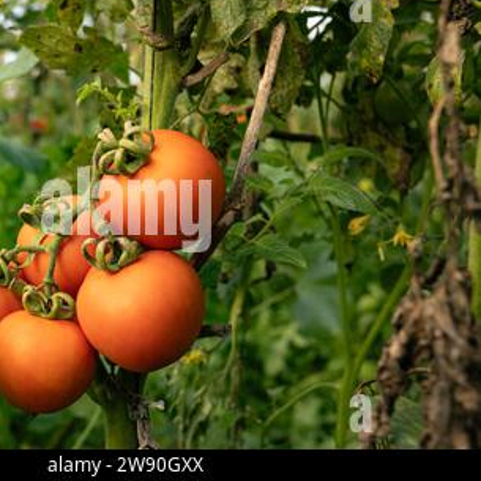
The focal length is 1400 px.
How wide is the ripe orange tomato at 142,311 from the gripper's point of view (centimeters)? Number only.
6.8
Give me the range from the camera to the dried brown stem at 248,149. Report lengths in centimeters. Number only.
81.1
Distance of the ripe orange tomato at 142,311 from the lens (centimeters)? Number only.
74.9
